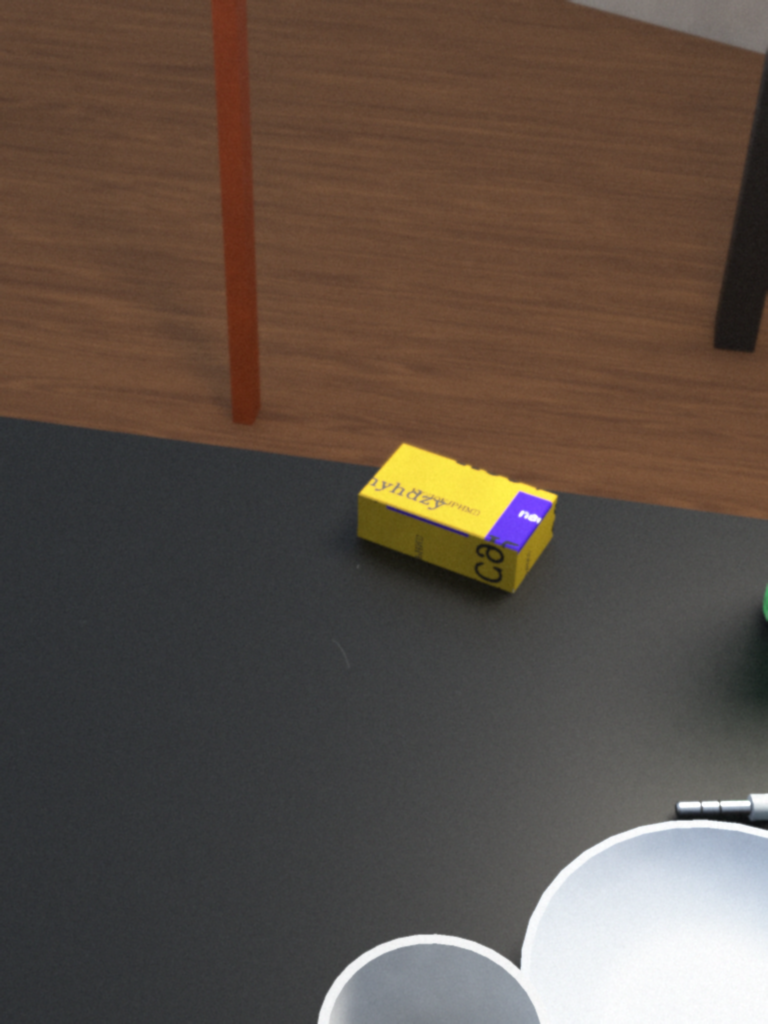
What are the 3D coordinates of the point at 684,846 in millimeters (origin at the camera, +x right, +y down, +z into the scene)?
(112, 125, 565)

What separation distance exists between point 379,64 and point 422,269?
2.940ft

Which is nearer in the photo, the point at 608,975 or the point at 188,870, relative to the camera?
the point at 608,975

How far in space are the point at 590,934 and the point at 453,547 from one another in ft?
0.70

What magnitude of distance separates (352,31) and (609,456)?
167.4 cm

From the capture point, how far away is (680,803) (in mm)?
599

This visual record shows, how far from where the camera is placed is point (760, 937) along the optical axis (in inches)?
21.86

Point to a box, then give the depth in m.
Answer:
[457,517], 0.702 m

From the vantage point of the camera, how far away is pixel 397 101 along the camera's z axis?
10.707ft

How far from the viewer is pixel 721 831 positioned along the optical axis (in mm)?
564

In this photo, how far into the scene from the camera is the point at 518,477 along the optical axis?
2.27 meters

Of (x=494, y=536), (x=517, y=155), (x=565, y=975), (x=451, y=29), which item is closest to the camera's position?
(x=565, y=975)

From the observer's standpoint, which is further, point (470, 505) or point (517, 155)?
point (517, 155)

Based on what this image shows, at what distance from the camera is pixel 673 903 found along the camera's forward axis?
1.841 feet

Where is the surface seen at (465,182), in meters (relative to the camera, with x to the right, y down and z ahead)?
(0.161, -0.651, 2.985)

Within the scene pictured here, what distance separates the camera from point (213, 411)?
237.8cm

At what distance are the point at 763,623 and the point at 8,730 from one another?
33.8cm

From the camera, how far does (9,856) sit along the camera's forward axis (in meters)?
0.58
